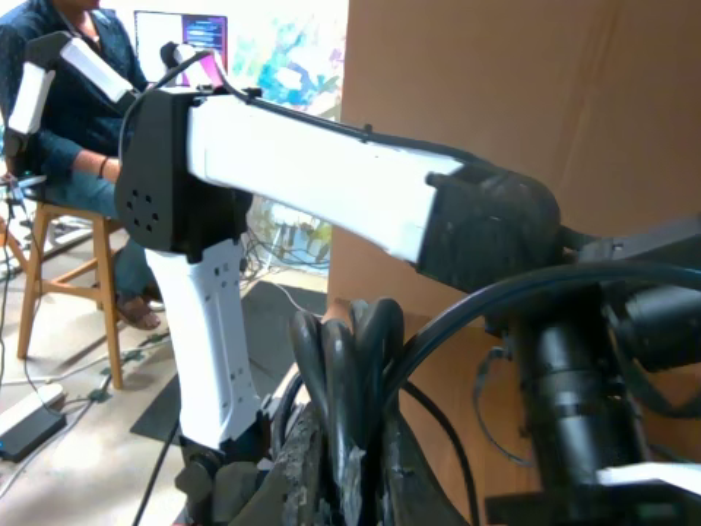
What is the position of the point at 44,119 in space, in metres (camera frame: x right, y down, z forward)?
(-0.891, -0.419, 1.396)

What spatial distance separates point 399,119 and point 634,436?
703mm

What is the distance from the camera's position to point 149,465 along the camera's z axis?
160.8 cm

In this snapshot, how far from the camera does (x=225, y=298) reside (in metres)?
0.407

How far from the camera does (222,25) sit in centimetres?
228.1

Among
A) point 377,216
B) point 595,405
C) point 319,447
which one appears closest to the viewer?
point 319,447

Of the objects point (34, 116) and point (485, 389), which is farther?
point (34, 116)

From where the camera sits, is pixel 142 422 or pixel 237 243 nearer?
pixel 237 243

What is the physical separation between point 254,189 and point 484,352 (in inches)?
28.00

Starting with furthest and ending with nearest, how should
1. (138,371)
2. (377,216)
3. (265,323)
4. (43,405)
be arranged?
(265,323) → (138,371) → (43,405) → (377,216)

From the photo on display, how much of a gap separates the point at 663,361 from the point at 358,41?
72.6cm

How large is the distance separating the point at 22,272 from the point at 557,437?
9.927ft

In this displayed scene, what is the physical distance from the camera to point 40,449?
162.8cm

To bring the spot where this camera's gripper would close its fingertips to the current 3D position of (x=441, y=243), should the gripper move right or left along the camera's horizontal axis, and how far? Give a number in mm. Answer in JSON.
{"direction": "right", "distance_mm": 46}

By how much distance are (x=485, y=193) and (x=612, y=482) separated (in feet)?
0.483

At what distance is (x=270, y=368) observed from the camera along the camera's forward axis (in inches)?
79.85

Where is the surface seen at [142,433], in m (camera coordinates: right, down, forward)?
(-0.749, 0.614, 1.726)

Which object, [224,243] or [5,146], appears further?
[5,146]

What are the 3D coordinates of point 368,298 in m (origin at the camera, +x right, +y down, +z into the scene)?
(0.041, 0.078, 1.035)

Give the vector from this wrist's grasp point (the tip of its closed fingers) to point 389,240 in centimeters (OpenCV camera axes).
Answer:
(2.0, -4.7, 17.5)

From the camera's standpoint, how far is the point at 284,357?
6.918 feet

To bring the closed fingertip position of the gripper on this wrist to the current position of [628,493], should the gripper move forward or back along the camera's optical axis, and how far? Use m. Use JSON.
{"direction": "forward", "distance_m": 0.106}

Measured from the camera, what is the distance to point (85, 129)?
1539 mm

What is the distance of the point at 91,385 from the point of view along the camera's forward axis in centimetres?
192.5

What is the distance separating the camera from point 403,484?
0.208 ft

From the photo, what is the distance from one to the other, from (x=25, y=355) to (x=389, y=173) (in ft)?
7.529

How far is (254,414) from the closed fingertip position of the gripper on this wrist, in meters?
0.414
